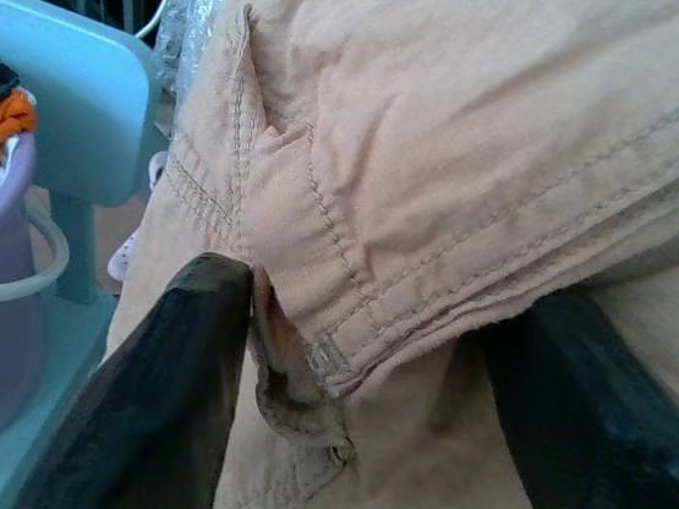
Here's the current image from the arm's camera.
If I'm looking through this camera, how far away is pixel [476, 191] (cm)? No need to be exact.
The camera is 7 cm from pixel [476, 191].
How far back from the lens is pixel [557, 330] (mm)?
Somewhere near 67 mm.
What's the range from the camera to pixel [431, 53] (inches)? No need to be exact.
The depth is 3 in.
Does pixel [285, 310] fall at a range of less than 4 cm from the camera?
No.
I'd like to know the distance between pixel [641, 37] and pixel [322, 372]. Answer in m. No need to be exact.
Close to 0.07 m.
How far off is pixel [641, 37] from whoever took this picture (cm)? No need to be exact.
Around 7 cm.
